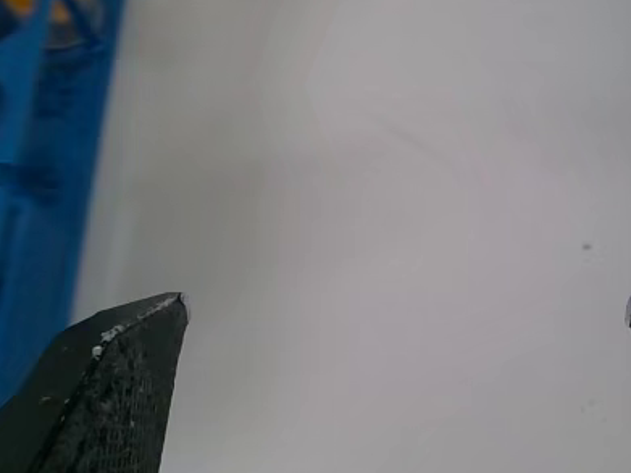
- the surface at [188, 276] depth estimate (mm): 198
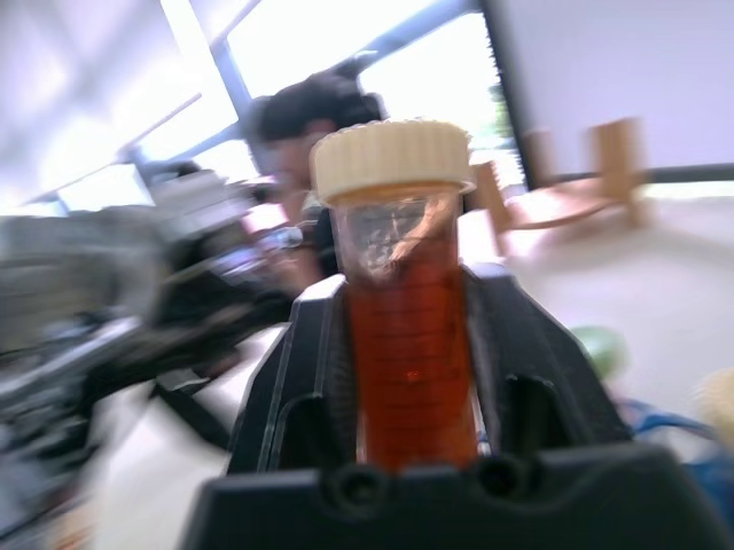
- the surface at [296, 311] depth estimate (mm): 85
